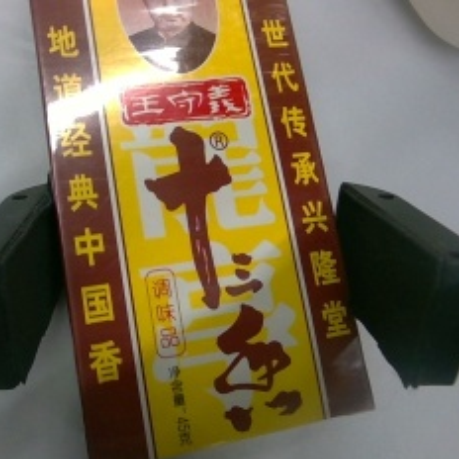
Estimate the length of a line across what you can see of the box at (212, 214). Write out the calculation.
Actual size ≈ 5.2 cm
Edges: (61, 236), (330, 198)
Size in pixels = √((330 - 61)² + (236 - 198)²) = 272 px
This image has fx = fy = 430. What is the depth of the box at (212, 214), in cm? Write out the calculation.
Distance = focal length × actual size / size in pixels = 430 × 5.2 / 272 = 8.2 cm
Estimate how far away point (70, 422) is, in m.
0.098
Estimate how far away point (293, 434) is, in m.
0.107
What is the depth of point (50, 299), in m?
0.084
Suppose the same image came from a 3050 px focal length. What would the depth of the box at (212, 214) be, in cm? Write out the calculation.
Distance = focal length × actual size / size in pixels = 3050 × 5.2 / 272 = 58.3 cm
